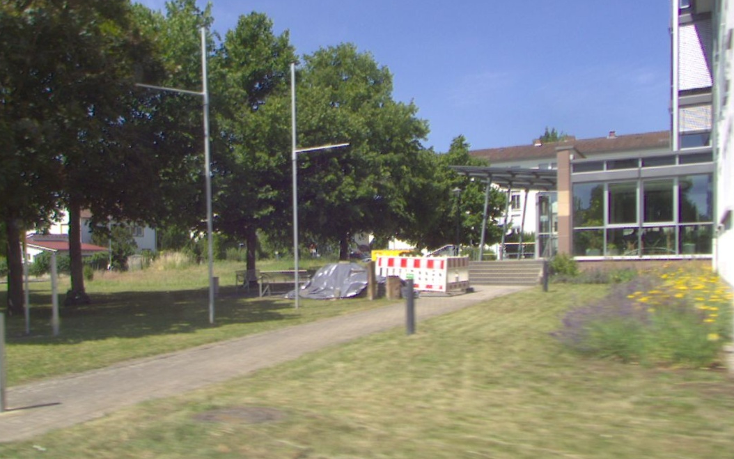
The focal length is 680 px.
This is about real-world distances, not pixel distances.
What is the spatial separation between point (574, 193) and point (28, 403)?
2285 cm

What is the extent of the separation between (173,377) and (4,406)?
2.11 meters

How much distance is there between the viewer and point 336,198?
2912 centimetres

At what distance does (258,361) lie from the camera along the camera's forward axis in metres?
8.91

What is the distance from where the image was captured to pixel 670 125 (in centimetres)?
2899

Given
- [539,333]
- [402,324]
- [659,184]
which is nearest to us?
[539,333]

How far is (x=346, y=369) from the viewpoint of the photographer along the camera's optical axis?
26.4ft

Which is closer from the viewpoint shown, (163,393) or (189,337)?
(163,393)

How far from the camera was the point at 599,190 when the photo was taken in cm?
2654

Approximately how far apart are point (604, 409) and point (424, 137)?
37.9 metres

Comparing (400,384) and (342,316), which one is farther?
(342,316)

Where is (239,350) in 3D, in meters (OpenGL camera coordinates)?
(-1.90, -1.73, -9.93)

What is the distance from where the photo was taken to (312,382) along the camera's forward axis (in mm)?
7289

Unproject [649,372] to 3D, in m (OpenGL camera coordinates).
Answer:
(2.65, -1.32, -6.90)

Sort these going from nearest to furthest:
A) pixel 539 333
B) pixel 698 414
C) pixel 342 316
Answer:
pixel 698 414, pixel 539 333, pixel 342 316

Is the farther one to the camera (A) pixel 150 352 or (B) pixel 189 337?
(B) pixel 189 337

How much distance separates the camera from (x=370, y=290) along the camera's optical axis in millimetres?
18976

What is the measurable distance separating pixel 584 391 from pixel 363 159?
27.0 m

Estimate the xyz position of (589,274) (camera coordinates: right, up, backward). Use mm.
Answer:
(7517, -1542, -24867)

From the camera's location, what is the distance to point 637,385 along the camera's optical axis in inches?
251

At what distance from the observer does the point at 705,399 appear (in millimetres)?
5879

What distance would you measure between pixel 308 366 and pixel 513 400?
116 inches

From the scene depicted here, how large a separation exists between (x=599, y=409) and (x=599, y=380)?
34.0 inches
